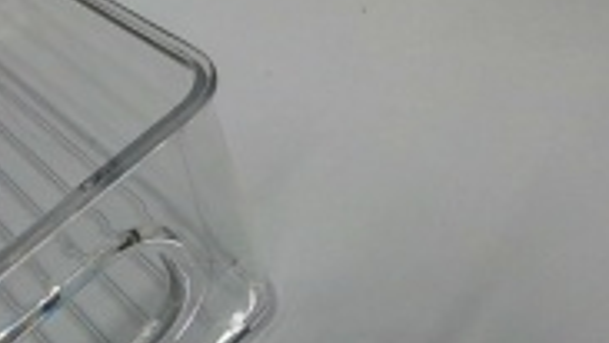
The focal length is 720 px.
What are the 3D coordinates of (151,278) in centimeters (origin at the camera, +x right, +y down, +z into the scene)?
(-3.9, 2.7, 18.4)

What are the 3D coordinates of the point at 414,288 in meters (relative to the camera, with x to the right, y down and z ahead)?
(0.025, 0.027, 0.175)

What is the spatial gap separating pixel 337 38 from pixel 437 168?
0.061m

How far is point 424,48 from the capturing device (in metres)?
0.222

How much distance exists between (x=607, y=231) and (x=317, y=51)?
10.0 centimetres

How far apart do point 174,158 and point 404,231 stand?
0.270 feet

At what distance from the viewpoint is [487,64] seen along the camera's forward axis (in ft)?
0.704

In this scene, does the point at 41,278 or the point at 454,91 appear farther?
the point at 454,91

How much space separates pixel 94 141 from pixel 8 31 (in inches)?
3.02

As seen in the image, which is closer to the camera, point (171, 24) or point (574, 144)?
point (574, 144)

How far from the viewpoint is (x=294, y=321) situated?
0.572 ft

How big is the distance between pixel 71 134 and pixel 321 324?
0.336 ft

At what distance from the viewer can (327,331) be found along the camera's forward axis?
6.75 inches

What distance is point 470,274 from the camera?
0.573 feet

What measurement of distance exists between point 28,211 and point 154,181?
103mm

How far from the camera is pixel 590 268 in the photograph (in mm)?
171

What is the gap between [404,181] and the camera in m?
0.194

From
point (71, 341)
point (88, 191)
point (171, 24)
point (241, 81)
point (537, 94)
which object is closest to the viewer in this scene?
point (88, 191)

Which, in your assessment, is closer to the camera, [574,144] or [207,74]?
[207,74]

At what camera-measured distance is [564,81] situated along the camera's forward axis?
0.206 m

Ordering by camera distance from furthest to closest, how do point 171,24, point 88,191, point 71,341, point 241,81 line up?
1. point 171,24
2. point 241,81
3. point 71,341
4. point 88,191

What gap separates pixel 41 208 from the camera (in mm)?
204

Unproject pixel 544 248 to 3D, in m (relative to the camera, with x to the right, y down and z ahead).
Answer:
(0.056, 0.017, 0.176)
